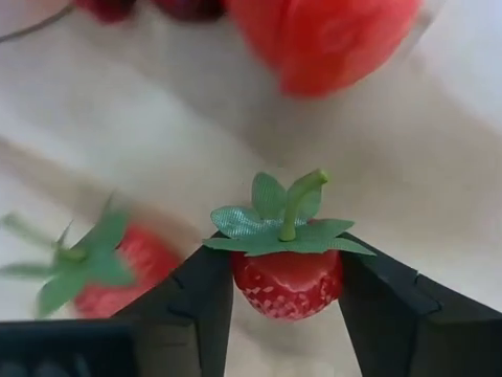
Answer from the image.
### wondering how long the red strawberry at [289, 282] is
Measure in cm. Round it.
3cm.

